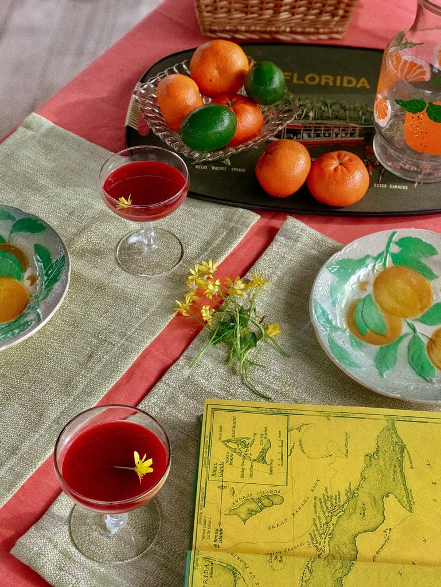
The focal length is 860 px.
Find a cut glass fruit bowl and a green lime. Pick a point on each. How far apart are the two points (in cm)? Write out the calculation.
Cut glass fruit bowl: at (176, 142), depth ~ 99.5 cm
Green lime: at (208, 127), depth ~ 93.1 cm
Offset across the image ~ 3.8 cm
Depth offset = 99.5 - 93.1 = 6.4 cm
Distance = sqrt(offset across the image**2 + depth offset**2) = sqrt(3.8**2 + 6.4**2) = 7.4 cm
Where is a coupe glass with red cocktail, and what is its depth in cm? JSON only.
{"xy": [113, 480], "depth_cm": 72.1}
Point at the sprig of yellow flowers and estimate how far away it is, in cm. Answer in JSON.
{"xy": [228, 314], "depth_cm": 86.3}
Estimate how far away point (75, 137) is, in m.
1.039
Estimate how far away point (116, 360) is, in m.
0.842
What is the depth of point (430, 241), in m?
0.900
